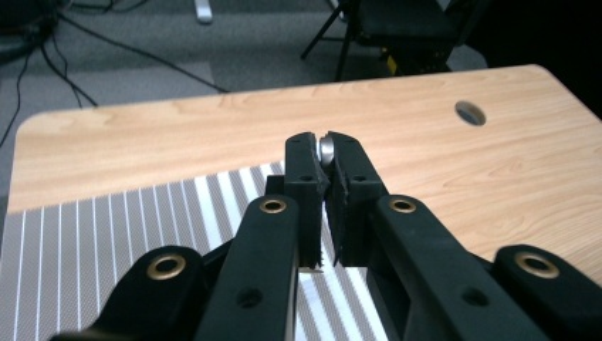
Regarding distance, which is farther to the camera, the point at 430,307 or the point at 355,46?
the point at 355,46

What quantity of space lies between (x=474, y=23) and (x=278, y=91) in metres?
1.325

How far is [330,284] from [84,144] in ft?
0.899

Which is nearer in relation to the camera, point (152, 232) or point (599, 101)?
point (152, 232)

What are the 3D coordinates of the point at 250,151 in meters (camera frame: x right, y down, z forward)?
(-0.054, -0.020, 0.337)

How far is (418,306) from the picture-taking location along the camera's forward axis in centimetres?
5.7

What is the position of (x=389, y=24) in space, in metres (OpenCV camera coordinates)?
(0.291, -0.467, 0.985)

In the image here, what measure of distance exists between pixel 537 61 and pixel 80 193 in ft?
5.168

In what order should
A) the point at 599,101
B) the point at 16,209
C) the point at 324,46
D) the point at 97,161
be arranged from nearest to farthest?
the point at 16,209 < the point at 97,161 < the point at 599,101 < the point at 324,46

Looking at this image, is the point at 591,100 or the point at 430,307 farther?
the point at 591,100

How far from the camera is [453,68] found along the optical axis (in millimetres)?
1557

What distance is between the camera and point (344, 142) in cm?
10.9

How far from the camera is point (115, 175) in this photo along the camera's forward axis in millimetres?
291

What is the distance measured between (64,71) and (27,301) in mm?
1271

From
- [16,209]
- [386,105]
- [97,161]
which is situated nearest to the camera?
[16,209]

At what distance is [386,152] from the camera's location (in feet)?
1.231

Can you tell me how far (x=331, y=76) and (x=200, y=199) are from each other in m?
1.265

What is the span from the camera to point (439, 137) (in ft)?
1.346

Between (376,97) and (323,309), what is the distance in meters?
0.289

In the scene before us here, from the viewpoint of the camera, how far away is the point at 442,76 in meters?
0.490

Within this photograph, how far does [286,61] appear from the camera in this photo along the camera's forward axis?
1.437 meters

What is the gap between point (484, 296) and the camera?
51 mm

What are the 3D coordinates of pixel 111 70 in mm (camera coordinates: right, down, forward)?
(-753, -399, 1220)
